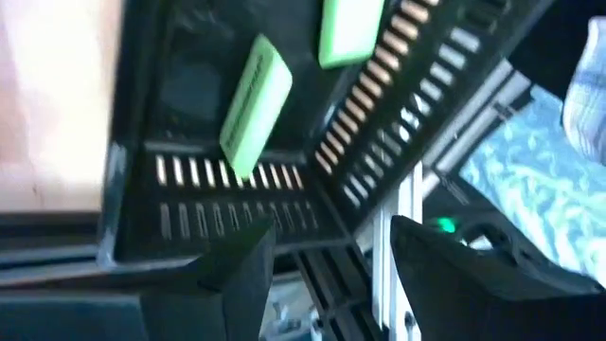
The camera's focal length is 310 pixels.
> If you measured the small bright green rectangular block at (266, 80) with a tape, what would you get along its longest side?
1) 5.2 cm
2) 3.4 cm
1) 5.2 cm
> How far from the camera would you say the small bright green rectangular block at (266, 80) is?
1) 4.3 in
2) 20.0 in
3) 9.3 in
1) 4.3 in
